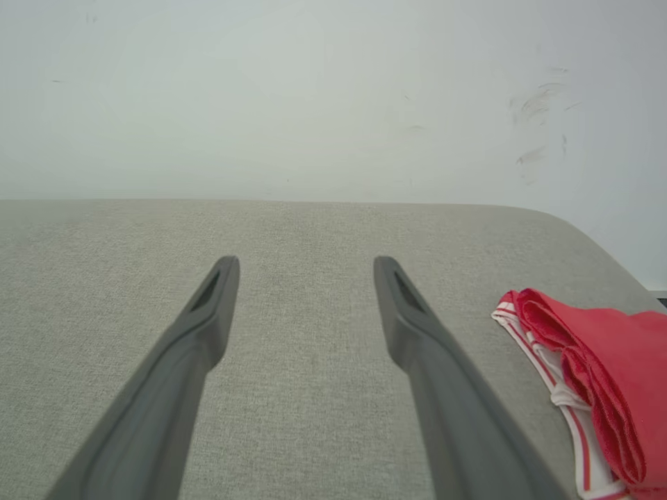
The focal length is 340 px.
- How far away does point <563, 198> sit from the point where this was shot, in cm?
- 67.6 centimeters or so.
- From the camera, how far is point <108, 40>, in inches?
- Maybe 20.6 inches.
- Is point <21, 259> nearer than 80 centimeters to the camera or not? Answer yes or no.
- Yes
